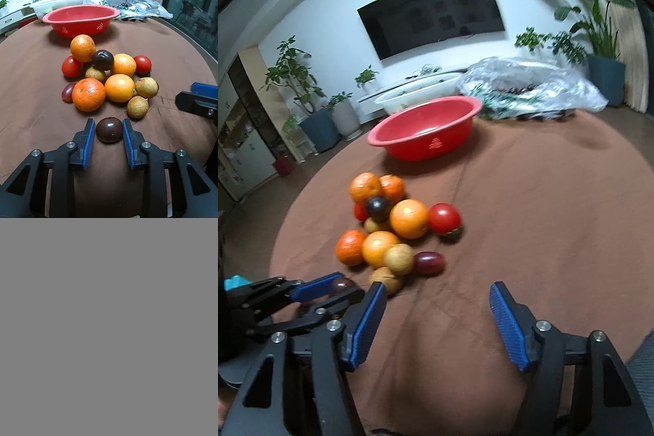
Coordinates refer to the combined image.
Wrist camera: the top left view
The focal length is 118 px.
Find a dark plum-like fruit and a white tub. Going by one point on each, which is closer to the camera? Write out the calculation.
Dark plum-like fruit: pixel (102, 60), depth ≈ 13.7 cm
White tub: pixel (51, 7), depth ≈ 27.4 cm
Comparison: 13.7 < 27.4
Answer: dark plum-like fruit
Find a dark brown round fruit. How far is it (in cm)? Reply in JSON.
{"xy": [109, 129], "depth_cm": 10.7}
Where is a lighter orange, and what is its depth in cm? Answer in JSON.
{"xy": [119, 88], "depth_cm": 12.9}
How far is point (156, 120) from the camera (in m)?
0.137
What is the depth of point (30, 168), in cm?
5.1
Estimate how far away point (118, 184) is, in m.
0.090
